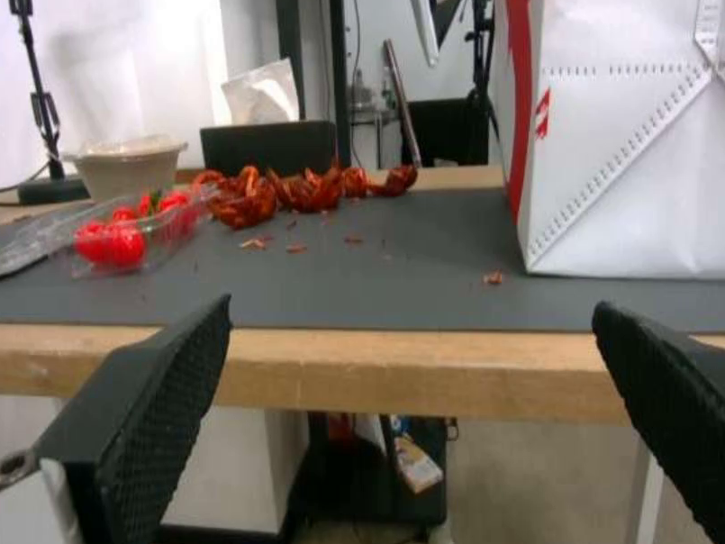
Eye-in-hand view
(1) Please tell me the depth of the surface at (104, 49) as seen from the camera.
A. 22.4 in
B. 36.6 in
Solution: B
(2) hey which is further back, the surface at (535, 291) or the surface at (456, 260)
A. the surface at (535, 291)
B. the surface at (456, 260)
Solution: B
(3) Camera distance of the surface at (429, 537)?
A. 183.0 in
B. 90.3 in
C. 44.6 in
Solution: C
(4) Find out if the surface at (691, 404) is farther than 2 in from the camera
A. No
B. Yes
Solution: B
